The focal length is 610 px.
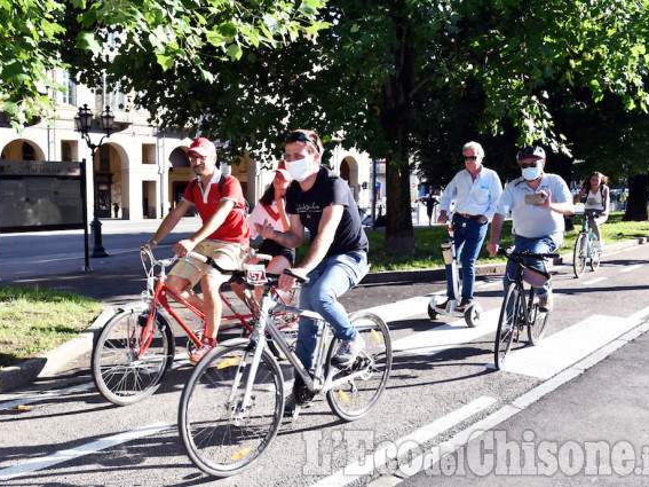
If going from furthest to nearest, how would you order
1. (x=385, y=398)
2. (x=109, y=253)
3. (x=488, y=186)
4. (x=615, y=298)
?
(x=109, y=253) → (x=615, y=298) → (x=488, y=186) → (x=385, y=398)

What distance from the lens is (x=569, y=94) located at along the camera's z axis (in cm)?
1838

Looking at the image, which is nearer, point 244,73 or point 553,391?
point 553,391

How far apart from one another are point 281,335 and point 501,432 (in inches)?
63.7

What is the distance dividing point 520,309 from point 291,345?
274 cm

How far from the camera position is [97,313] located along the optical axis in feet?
25.2

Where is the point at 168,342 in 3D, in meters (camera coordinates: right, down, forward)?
(-1.23, 0.78, 4.77)

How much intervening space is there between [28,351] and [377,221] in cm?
2322

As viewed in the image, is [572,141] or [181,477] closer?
[181,477]

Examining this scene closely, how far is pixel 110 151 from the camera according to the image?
44.9 m

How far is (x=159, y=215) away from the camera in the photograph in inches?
1798

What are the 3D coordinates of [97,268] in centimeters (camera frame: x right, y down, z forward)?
(-500, 56, 1334)

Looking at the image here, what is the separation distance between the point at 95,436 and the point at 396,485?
6.52 feet

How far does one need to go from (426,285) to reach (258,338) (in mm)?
7085

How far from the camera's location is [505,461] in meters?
3.55

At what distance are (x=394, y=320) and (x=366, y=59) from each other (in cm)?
508

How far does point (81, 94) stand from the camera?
39.5m

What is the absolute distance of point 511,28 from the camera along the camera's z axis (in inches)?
463

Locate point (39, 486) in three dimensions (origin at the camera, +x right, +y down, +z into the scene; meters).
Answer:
(-1.53, 1.30, 3.24)

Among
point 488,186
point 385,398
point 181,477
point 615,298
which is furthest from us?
point 615,298

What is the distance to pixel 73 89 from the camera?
3944 cm

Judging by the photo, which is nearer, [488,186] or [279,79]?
[488,186]

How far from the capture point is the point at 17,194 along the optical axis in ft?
35.7
